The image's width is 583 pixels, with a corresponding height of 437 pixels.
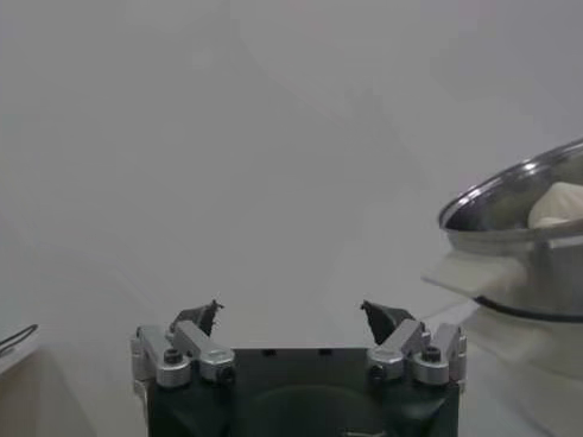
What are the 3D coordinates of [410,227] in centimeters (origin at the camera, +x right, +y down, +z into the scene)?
(20.4, 1.5, 68.7)

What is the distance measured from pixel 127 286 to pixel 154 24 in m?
0.453

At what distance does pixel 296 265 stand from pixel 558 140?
49.4cm

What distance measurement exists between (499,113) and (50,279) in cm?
83.9

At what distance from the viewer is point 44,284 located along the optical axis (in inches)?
27.08

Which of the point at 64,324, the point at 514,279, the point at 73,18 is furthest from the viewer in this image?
the point at 64,324

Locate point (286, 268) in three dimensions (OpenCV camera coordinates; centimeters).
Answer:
(-1.0, 8.9, 69.0)

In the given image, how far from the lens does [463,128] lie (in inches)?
26.29

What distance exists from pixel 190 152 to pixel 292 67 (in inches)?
8.72

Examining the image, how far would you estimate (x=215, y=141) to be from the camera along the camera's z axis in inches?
25.85

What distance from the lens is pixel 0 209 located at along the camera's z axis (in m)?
0.670

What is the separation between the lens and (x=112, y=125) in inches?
25.67

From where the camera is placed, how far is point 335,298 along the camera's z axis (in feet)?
2.298

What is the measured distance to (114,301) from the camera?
693mm

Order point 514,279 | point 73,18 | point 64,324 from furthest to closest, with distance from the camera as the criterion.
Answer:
point 64,324 > point 73,18 > point 514,279

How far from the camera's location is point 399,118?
0.659m

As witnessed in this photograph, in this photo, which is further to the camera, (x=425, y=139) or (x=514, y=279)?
(x=425, y=139)

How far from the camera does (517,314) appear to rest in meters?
0.329

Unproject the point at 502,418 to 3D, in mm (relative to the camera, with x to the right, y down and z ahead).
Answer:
(227, 215, 429)

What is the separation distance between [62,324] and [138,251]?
20.8 cm

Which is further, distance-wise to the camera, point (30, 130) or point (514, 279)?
point (30, 130)

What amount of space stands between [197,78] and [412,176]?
1.301 ft

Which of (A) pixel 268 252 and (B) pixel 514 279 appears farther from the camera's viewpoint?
(A) pixel 268 252
